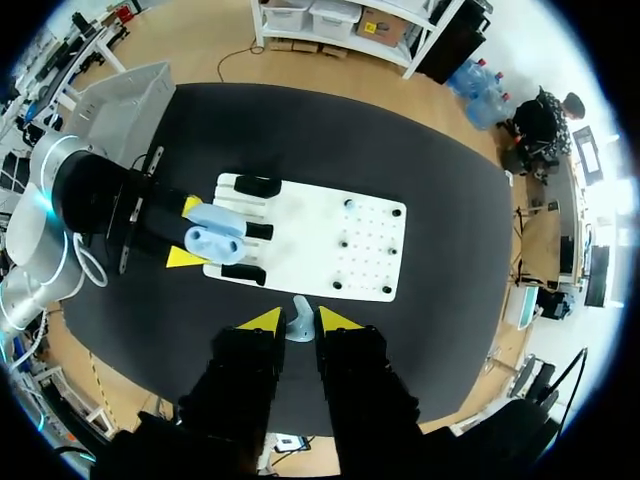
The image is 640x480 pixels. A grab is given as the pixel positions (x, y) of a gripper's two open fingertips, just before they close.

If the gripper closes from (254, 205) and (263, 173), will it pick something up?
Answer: Yes

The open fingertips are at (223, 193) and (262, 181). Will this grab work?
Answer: No

